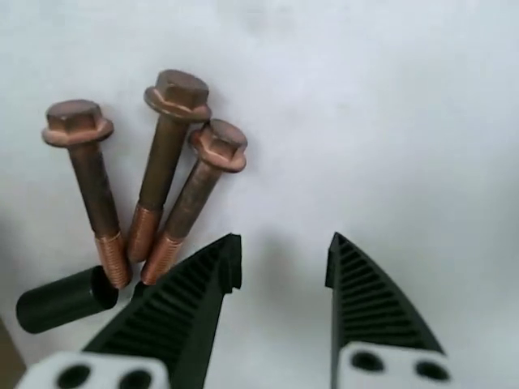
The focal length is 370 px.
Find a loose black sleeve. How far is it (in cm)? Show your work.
Position in the image: (61, 299)
Endpoints: (17, 319), (110, 284)
Size in the image = sqrt((110 - 17)^2 + (319 - 284)^2) = 99 px
Real size: about 3.8 cm
Distance = focal length * real size / size in the image = 370 * 3.8 / 99 = 14.2 cm
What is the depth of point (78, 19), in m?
0.113
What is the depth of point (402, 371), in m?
0.069
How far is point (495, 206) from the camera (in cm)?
15.4
